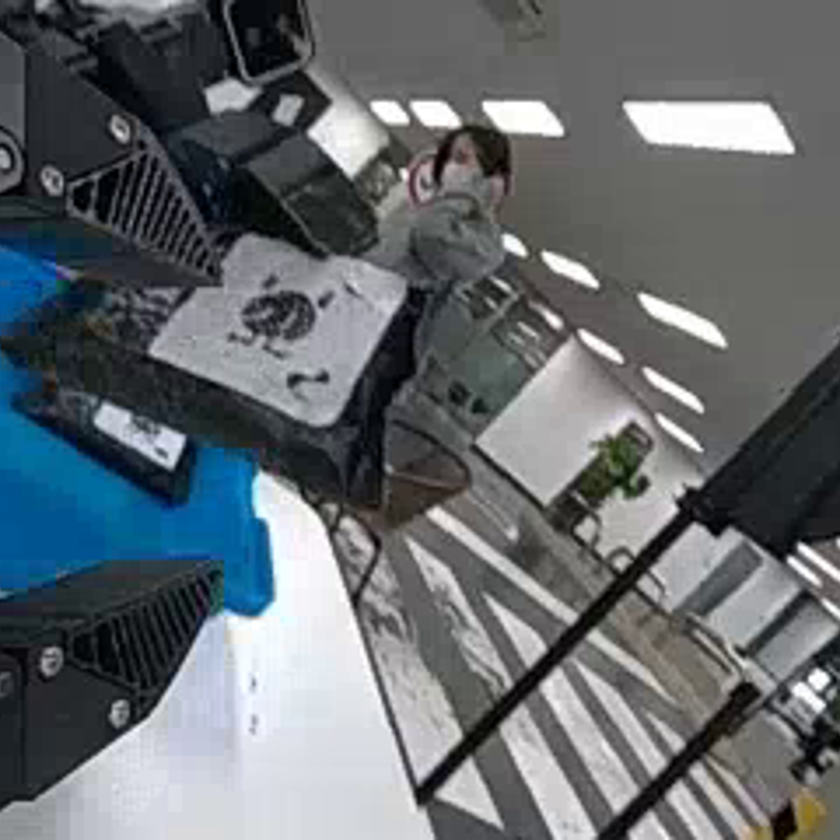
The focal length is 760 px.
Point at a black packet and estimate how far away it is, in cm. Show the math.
Location: (131, 446)
Opposite edges: (22, 392), (191, 477)
Size in the image = √((191 - 22)² + (477 - 392)²) = 189 px
Real size ≈ 13.3 cm
Distance = focal length × real size / size in the image = 760 × 13.3 / 189 = 53.5 cm
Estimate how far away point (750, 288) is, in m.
4.95
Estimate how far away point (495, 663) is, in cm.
382.5
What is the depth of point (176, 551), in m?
0.51
